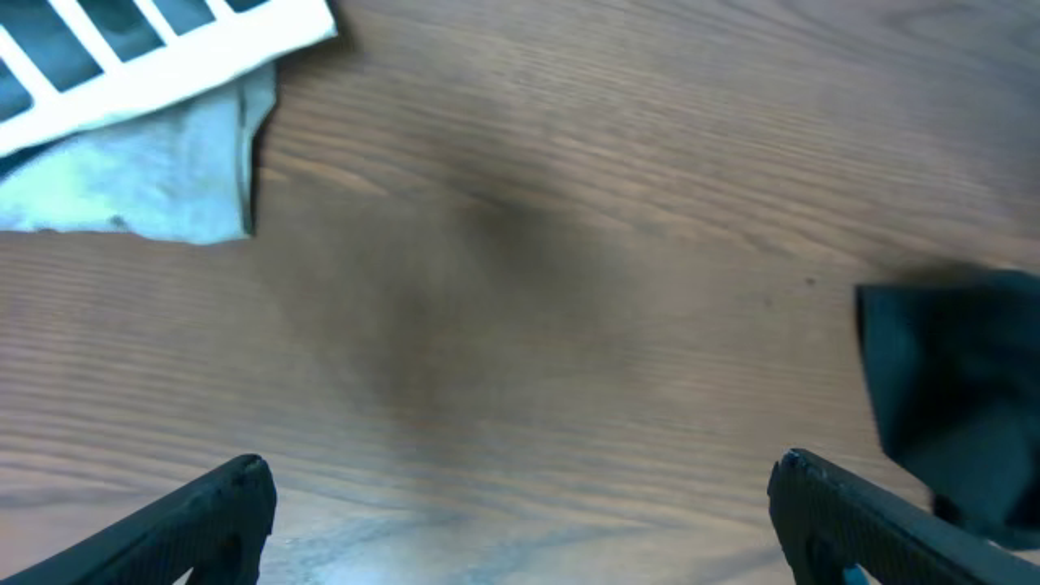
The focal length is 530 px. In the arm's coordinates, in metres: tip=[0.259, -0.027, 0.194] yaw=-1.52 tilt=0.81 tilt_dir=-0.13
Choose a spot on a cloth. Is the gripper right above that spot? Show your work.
Cloth: pixel (951, 335)
Going straight down, the gripper lands at: (448, 480)
Gap right in the picture ≈ 0.327 m
Gap up in the picture ≈ 0.094 m
Picture right, in the arm's axes = (cos(yaw), sin(yaw)) = (cos(-1.52), sin(-1.52)) = (0.051, -0.999)
Picture up, in the arm's axes = (-sin(yaw), cos(yaw)) = (0.999, 0.051)
Move = gap right * picture right + gap up * picture up = 0.327 * (0.051, -0.999) + 0.094 * (0.999, 0.051) = (0.111, -0.322) m
Goal = tip + move = (0.259, -0.027) + (0.111, -0.322) = (0.370, -0.349) m
Length of the move = sqrt(0.111^2 + (-0.322)^2) = 0.341 m
Lined up (within 0.02 m)? 0.341 >= 0.02, so no
